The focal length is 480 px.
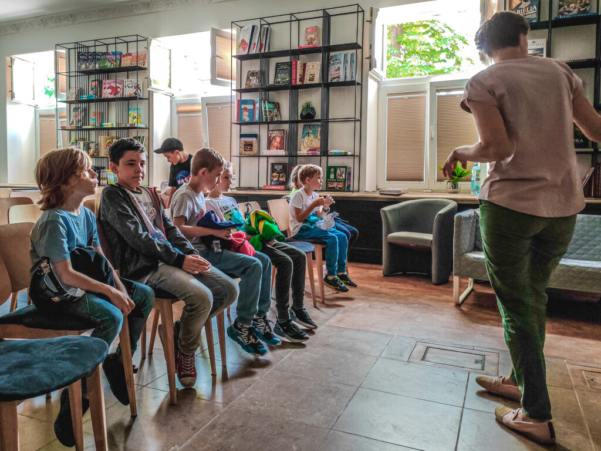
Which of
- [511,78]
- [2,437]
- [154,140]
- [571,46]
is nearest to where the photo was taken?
[2,437]

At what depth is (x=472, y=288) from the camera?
3930 mm

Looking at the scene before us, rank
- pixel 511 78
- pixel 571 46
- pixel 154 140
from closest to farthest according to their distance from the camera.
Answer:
1. pixel 511 78
2. pixel 571 46
3. pixel 154 140

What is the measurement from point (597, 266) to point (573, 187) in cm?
188

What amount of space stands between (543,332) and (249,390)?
1.19 m

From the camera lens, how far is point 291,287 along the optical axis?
9.72ft

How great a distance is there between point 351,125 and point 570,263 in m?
3.02

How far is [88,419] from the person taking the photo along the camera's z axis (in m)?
1.82

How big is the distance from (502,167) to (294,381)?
4.18ft

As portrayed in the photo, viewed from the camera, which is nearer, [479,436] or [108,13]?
[479,436]

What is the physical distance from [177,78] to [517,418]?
637cm

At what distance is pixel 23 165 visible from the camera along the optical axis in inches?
316

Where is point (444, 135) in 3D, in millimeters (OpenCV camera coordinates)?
(1637, -1024, 5469)

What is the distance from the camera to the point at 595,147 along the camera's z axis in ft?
14.5

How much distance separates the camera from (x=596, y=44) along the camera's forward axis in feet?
14.6

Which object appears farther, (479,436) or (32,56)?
(32,56)

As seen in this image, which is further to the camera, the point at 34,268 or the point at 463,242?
the point at 463,242

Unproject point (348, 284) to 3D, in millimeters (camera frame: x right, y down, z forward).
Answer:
(419, 510, 4160)

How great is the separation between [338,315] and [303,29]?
388cm

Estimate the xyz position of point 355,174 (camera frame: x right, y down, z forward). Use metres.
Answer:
(0.64, -0.59, 5.59)

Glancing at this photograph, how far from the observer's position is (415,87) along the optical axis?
557 cm

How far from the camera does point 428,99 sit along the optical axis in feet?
18.1

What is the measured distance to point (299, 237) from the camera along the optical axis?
3635 mm
